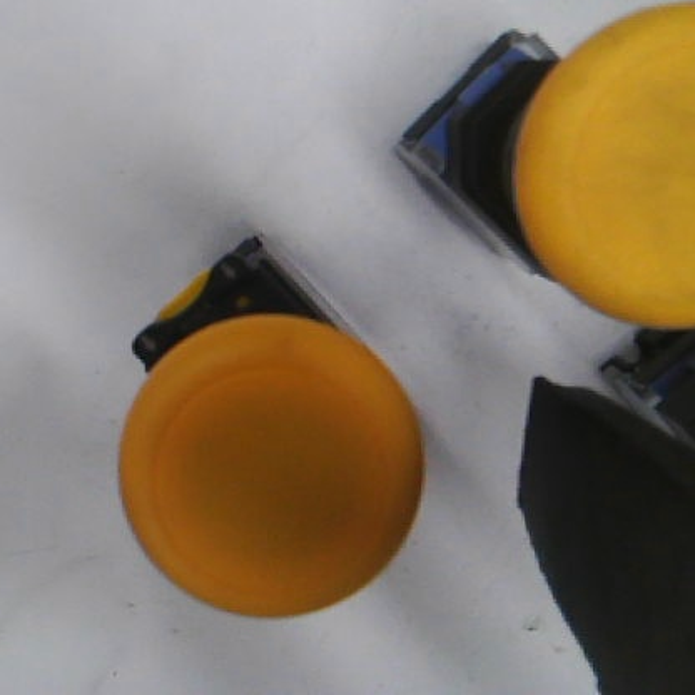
the yellow button near (271, 461) distance to camera	4 inches
